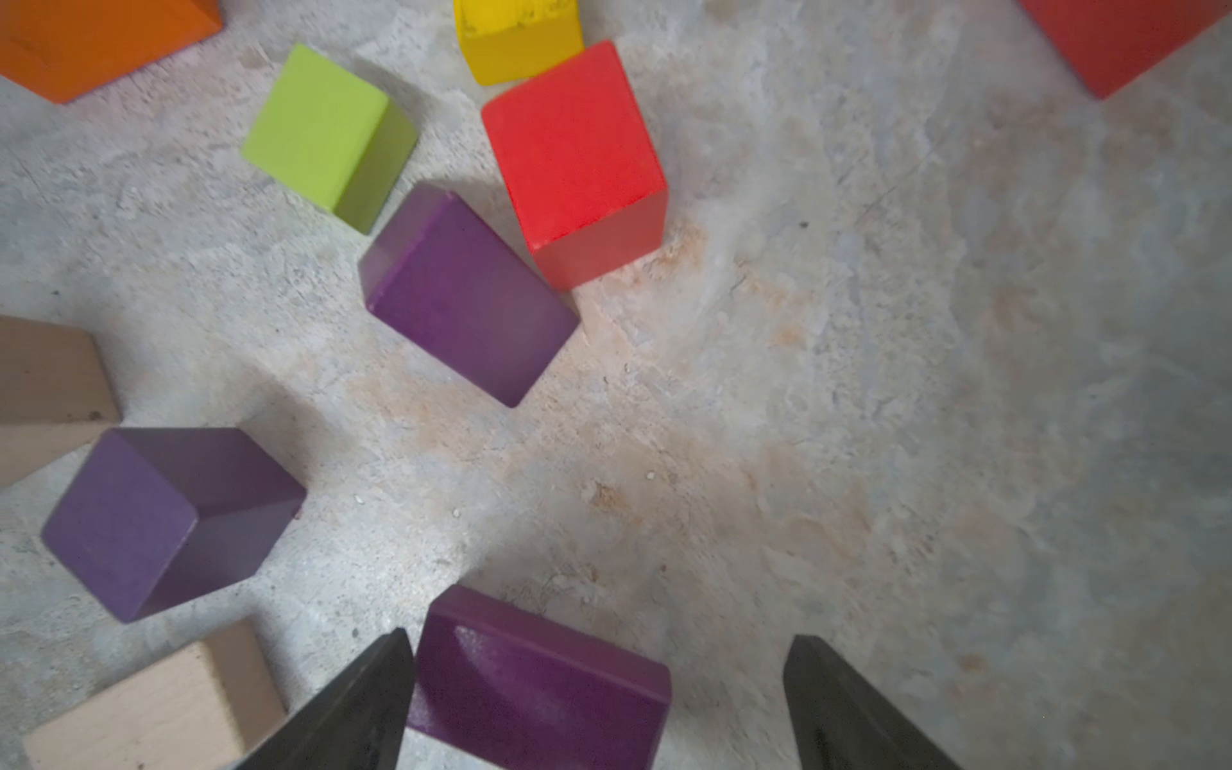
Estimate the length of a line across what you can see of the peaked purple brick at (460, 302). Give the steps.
Real span ≈ 2.9 cm
Edge pixels: (425, 350), (506, 242)
Span in pixels = √((506 − 425)² + (350 − 242)²) = 135 px
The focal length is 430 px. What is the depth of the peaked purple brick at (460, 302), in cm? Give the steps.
Distance from the camera = focal length × real span / span in pixels = 430 × 2.9 / 135 = 9.2 cm
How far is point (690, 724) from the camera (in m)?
0.11
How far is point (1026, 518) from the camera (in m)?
0.10
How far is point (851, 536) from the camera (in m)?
0.11
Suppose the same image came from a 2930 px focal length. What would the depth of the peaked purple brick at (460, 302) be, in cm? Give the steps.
Distance from the camera = focal length × real span / span in pixels = 2930 × 2.9 / 135 = 62.9 cm
